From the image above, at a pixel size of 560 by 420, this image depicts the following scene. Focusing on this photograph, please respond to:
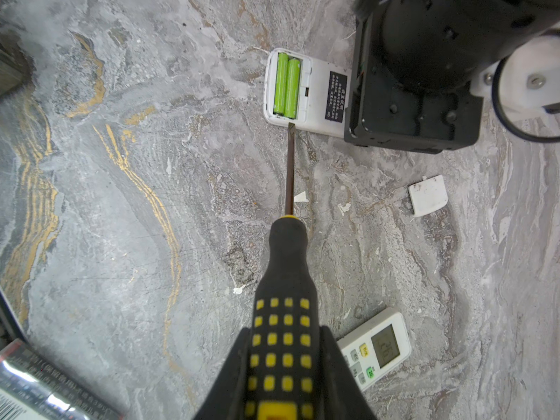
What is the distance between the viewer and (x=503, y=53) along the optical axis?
9.0cm

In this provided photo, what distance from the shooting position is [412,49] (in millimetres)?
105

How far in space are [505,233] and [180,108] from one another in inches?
16.18

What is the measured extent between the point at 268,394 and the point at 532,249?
449mm

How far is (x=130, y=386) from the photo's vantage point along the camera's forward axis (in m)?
0.188

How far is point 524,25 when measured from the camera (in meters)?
0.075

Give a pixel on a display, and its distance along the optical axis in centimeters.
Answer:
(377, 349), 24.1 centimeters

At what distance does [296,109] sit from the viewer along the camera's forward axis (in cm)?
19.4

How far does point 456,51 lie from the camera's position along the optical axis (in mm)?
92

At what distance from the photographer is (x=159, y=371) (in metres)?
0.194

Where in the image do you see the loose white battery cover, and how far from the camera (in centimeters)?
(428, 194), 25.6 centimeters

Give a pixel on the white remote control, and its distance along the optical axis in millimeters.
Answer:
(321, 93), 197 millimeters

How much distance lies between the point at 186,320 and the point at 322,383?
162 mm

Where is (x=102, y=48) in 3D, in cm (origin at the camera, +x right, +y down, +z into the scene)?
(-12.3, -10.5, 16.3)

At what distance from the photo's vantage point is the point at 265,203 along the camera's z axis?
20.7 centimetres

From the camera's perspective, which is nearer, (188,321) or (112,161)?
(112,161)

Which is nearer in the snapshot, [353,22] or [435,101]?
[435,101]

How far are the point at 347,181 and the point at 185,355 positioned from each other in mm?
203

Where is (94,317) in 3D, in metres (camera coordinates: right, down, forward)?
(-0.137, 0.074, 0.176)
